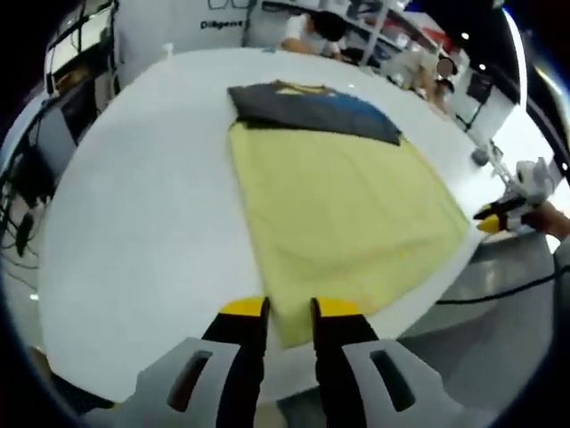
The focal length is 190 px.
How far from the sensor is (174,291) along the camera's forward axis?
112mm

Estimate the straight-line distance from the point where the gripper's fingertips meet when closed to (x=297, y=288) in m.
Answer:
0.01

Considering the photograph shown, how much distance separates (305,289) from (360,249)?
0.214ft

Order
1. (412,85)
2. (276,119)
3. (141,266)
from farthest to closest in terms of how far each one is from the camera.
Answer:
(412,85)
(276,119)
(141,266)

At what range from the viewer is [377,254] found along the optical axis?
0.540ft

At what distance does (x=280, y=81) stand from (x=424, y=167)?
13.68 inches

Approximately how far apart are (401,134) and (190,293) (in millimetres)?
450

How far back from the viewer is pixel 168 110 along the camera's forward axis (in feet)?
0.77

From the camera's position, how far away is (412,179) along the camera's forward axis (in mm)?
253

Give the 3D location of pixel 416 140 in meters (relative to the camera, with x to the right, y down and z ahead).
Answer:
(0.314, -0.182, 0.365)

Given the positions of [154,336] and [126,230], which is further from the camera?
[126,230]

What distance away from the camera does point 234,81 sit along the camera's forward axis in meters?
0.33

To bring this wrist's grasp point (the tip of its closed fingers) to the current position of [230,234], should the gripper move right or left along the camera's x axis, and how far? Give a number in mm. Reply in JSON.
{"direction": "left", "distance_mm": 45}

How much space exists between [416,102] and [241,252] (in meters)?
1.23

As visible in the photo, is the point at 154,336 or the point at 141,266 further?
the point at 141,266

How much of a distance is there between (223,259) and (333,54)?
1598mm

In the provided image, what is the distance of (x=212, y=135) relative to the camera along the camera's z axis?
21.0 centimetres

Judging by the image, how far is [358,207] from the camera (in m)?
0.19

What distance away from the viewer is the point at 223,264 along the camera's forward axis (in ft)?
0.44

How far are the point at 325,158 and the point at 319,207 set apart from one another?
79mm

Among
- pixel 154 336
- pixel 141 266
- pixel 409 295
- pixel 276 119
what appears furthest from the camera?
pixel 276 119

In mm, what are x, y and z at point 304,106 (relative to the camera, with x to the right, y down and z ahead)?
(26, -188, 293)

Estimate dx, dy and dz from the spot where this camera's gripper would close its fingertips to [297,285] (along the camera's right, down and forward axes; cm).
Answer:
(0.9, 0.3, 1.1)

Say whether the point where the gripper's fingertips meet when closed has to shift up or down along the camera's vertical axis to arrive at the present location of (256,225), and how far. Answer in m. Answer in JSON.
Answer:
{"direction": "up", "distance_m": 0.041}

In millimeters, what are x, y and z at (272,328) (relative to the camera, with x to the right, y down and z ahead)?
(-11, 80, 115)

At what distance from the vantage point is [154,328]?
0.09 m

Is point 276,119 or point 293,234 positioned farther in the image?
point 276,119
